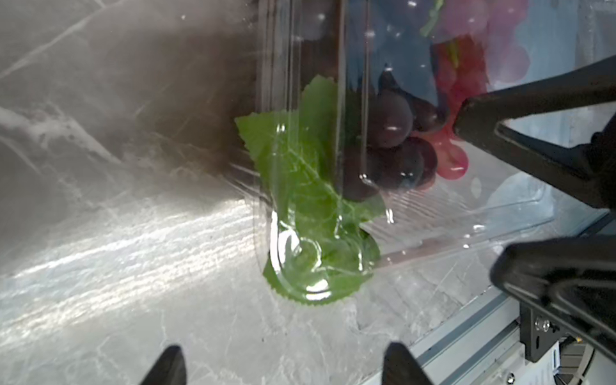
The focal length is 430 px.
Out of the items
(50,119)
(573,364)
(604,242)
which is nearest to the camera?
(604,242)

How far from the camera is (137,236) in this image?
16.2cm

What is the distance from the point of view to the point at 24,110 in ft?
0.430

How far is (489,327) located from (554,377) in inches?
5.78

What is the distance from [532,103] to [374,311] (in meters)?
0.147

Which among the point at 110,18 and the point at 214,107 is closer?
the point at 110,18

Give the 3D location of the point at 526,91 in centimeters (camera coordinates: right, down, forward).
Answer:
(7.3, -3.3, 14.6)

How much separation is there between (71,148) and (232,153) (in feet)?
0.203

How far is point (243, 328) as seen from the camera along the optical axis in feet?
0.657

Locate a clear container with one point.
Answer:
(494, 189)

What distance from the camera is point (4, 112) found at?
0.420 ft

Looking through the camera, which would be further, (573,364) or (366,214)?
(573,364)

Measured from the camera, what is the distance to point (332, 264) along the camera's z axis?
0.143 metres

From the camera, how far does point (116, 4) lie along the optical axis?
0.141 metres

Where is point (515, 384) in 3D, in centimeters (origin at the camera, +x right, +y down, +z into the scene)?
(16.9, 14.3, 38.8)

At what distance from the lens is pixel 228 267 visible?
0.190 m

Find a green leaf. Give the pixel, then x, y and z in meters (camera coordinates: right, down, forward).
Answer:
(305, 212), at (-0.001, 0.005, 0.136)

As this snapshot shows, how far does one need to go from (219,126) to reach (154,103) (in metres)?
0.029

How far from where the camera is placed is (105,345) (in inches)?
6.41
